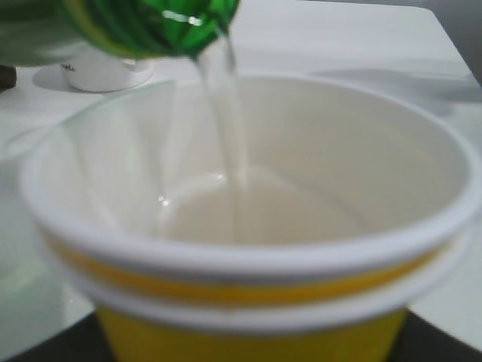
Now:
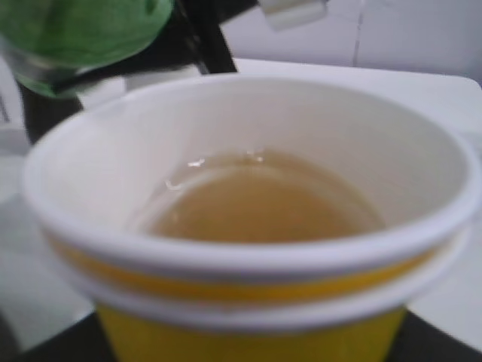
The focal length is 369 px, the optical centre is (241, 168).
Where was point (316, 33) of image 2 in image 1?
out of view
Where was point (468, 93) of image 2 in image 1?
[424, 21]
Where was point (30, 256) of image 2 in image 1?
out of view
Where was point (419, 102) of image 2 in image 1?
[376, 31]
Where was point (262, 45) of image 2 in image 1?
out of view
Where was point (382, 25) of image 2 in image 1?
out of view
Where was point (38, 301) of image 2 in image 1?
out of view
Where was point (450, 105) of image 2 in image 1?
[407, 33]
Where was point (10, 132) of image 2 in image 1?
out of view
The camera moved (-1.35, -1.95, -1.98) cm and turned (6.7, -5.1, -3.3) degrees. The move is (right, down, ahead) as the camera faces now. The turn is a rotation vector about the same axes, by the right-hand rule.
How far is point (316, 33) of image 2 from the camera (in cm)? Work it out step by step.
In image 1: out of view, so can't triangulate
Estimated depth ≈ 72.7 cm
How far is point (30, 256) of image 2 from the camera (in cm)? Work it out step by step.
In image 1: out of view, so can't triangulate
Estimated depth ≈ 25.5 cm
